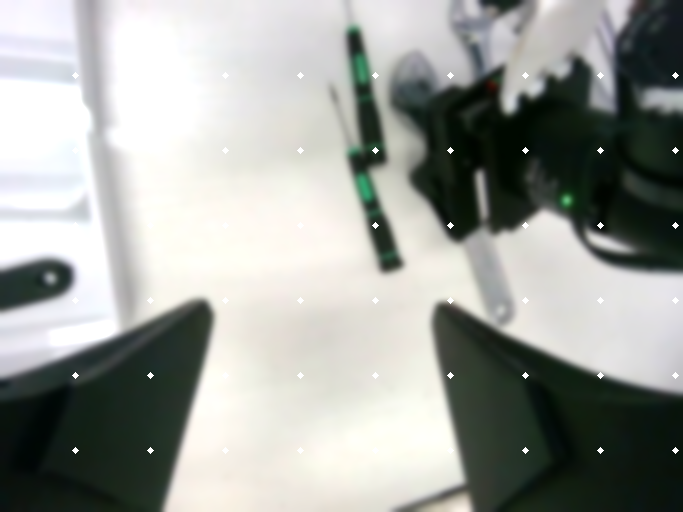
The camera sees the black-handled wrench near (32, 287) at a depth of 25.4 cm.
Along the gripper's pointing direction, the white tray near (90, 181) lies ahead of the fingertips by 9.4 cm.
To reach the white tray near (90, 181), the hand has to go left.
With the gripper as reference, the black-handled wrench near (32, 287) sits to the left.
